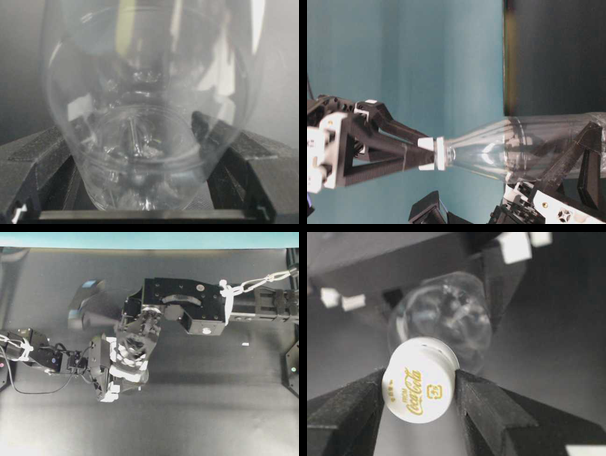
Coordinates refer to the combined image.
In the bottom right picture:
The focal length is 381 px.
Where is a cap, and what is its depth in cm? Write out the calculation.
Location: (419, 388)
Endpoints: (384, 373), (454, 386)
Size in the image = sqrt((454 - 384)^2 + (386 - 373)^2) = 71 px
Real size ≈ 2.9 cm
Distance = focal length * real size / size in the image = 381 * 2.9 / 71 = 15.6 cm
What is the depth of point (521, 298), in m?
0.321
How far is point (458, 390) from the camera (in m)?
0.151
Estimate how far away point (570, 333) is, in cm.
32.3
